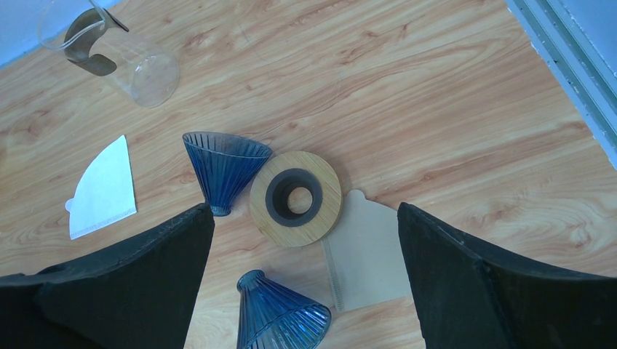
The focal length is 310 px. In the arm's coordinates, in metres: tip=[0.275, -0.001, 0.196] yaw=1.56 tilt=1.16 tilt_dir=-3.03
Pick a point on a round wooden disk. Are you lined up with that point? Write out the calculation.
Round wooden disk: at (292, 236)
Going straight down, the gripper lands at: (350, 235)
Gap right in the image ≈ -0.054 m
Gap up in the image ≈ -0.001 m
Image right, in the arm's axes = (cos(yaw), sin(yaw)) = (cos(1.56), sin(1.56)) = (0.011, 1.000)
Image up, in the arm's axes = (-sin(yaw), cos(yaw)) = (-1.000, 0.011)
Move = gap right · image right + gap up · image up = -0.054 · (0.011, 1.000) + (-0.001) · (-1.000, 0.011) = (0.000, -0.054) m
New position = tip + move = (0.275, -0.001) + (0.000, -0.054) = (0.275, -0.055) m
Distance to move = √(0.000² + (-0.054)²) = 0.054 m
Lined up (within 0.02 m)? 0.054 ≥ 0.02, so no
